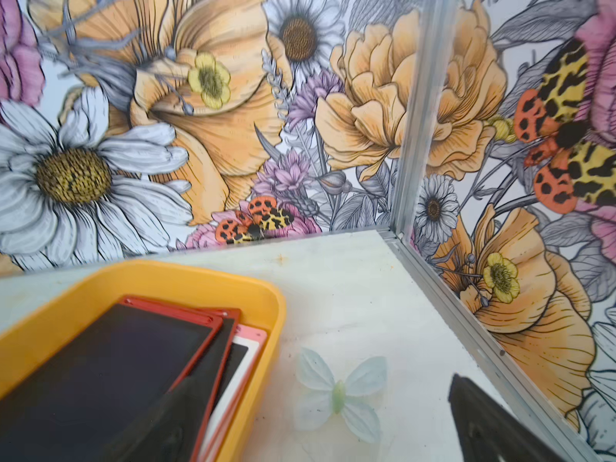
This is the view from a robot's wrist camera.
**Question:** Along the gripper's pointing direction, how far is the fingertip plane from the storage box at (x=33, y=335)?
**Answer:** 130 mm forward.

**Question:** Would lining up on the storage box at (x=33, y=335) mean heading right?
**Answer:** No

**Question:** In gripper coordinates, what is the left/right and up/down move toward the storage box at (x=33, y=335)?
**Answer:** 299 mm left, 109 mm down.

